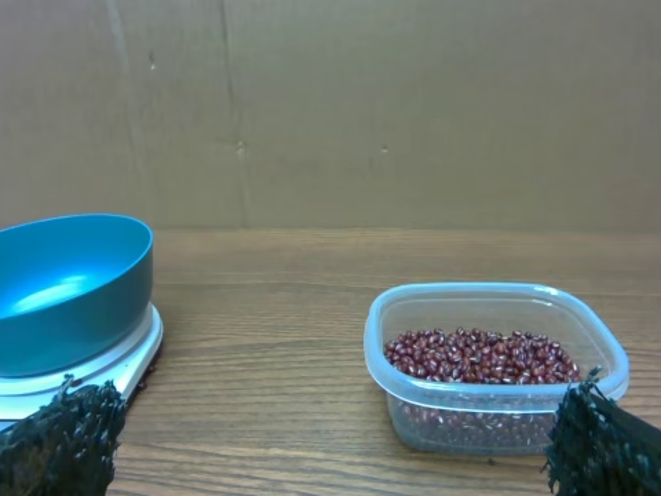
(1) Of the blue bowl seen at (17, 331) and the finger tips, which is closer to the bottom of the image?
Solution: The finger tips
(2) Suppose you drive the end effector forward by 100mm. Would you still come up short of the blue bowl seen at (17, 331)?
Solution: Yes
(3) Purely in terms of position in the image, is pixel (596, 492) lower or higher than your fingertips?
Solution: Lower
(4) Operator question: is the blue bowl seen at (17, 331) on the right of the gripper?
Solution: No
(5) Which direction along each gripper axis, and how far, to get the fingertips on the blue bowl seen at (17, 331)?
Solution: Left: 205mm, then down: 93mm, then forward: 157mm
